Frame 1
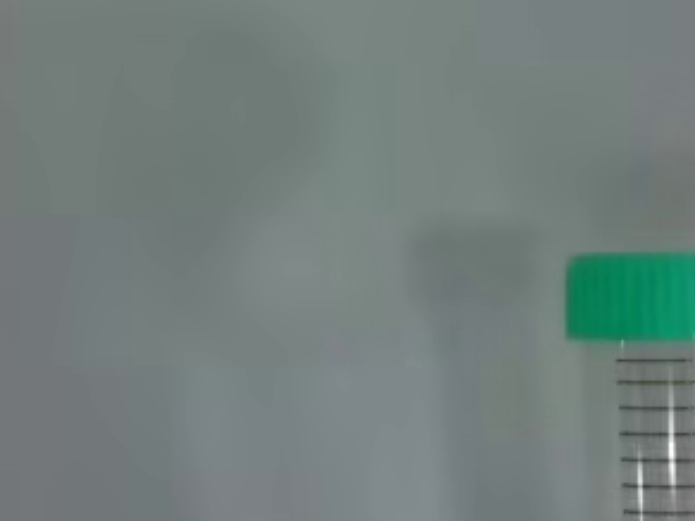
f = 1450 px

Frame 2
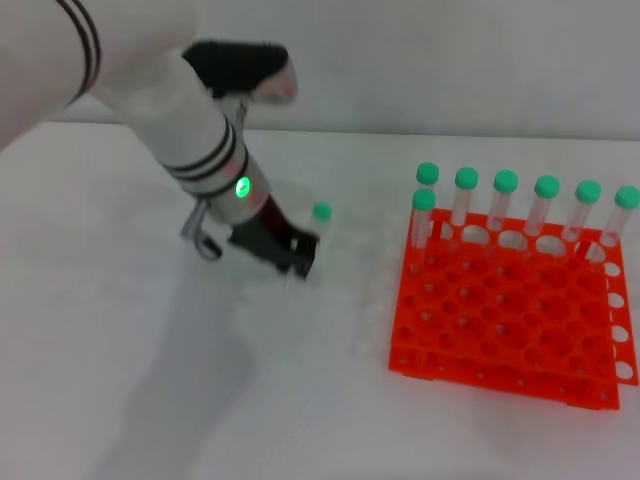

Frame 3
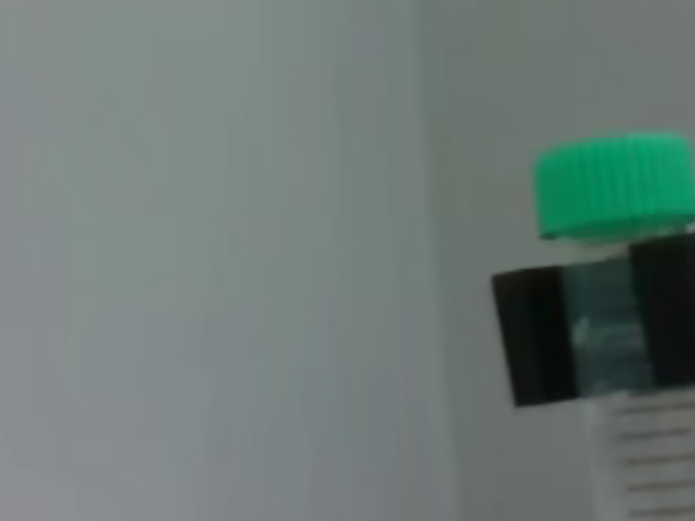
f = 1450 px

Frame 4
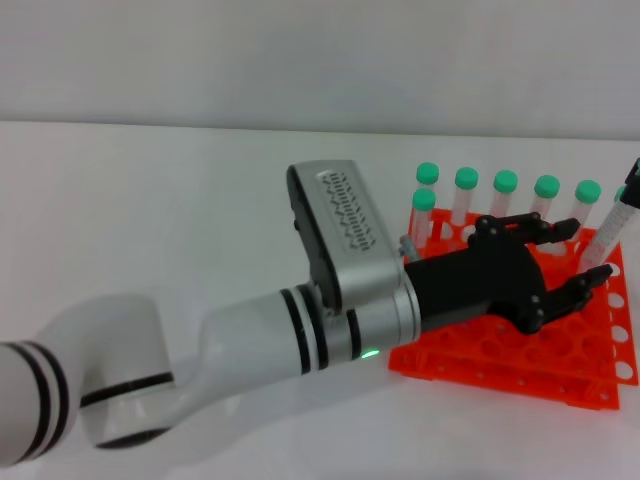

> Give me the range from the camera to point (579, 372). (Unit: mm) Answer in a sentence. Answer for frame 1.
The camera is 229mm from point (579, 372).
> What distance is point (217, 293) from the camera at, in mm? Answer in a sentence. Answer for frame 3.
I'd say 666mm.
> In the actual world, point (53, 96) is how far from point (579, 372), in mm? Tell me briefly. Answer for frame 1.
~92mm
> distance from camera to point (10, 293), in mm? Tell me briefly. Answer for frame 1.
Estimated at 213mm.
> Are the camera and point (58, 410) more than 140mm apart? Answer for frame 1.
Yes
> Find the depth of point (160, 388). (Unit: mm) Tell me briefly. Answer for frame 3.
Around 622mm.
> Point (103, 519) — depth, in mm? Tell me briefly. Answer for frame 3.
Close to 582mm.
